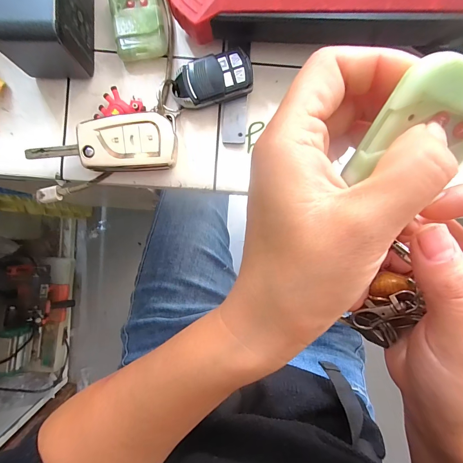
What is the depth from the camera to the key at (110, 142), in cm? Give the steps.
Opposite edges: (25, 150), (177, 142)
Actual span across the line of sight: about 10.8 cm
Apparent span = sqrt((177 - 25)^2 + (150 - 142)^2) = 152 px
Focal length: about 290 px
Depth = focal length * actual span / apparent span = 290 * 10.8 / 152 = 20.6 cm
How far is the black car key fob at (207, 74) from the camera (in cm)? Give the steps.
Opposite edges: (171, 90), (252, 68)
Actual span across the line of sight: about 6.2 cm
Apparent span = sqrt((252 - 171)^2 + (90 - 68)^2) = 84 px
Depth = focal length * actual span / apparent span = 290 * 6.2 / 84 = 21.4 cm
